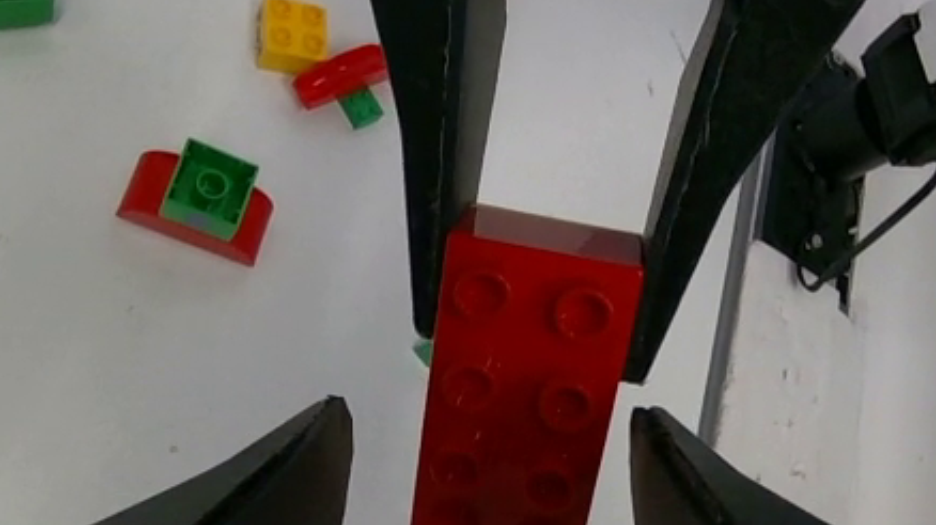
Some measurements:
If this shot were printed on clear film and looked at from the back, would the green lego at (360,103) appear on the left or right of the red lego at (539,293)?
right
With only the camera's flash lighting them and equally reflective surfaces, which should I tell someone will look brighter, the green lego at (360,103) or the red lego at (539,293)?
the red lego
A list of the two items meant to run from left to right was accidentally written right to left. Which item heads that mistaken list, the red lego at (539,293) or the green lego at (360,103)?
the red lego
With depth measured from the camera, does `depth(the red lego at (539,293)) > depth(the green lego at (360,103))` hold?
no
